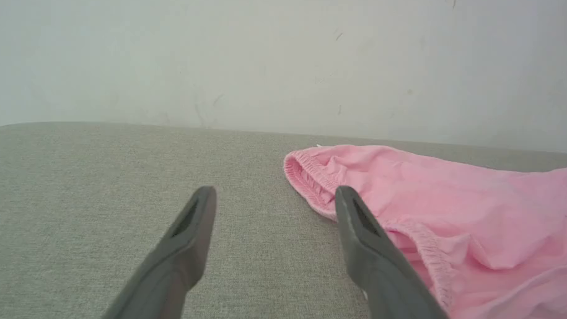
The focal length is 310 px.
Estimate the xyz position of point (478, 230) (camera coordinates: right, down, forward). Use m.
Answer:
(0.150, 0.055, 0.235)

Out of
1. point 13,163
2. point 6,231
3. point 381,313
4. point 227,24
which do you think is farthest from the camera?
point 227,24

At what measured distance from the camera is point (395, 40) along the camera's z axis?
0.518 metres

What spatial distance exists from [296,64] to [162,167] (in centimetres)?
30.9

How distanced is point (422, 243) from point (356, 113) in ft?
1.338

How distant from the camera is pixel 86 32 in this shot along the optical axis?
0.485m

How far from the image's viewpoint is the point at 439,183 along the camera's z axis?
297mm

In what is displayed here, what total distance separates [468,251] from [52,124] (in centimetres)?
50.9

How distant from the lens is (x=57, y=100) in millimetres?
544

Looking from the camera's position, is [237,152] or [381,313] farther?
[237,152]

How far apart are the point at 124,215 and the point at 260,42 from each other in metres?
0.361

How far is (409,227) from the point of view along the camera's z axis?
0.228m

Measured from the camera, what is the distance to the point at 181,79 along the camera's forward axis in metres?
0.536

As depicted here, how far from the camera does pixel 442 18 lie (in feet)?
1.647

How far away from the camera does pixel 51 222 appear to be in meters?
0.245

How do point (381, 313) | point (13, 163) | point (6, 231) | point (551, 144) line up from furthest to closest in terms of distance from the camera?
point (551, 144)
point (13, 163)
point (6, 231)
point (381, 313)

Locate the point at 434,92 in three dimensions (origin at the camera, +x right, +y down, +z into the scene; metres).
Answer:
(0.284, -0.126, 0.576)

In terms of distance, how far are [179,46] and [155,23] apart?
0.048 meters

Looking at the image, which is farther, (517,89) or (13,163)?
(517,89)

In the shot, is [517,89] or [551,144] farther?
[551,144]

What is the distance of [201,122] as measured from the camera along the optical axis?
583mm

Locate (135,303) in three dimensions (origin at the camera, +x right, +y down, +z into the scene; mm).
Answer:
(-30, 29, 63)

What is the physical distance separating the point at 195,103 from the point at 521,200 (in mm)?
494
